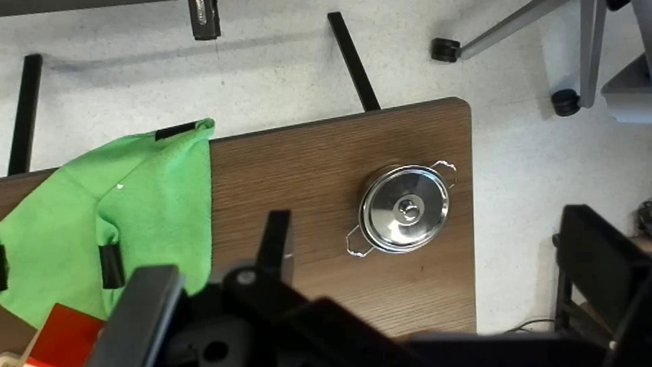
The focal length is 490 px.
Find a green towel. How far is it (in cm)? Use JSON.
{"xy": [125, 197], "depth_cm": 47.2}
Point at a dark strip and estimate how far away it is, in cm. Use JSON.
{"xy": [110, 251], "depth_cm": 47.9}
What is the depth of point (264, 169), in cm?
49.6
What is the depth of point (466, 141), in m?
0.53
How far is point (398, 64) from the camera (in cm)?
116.1
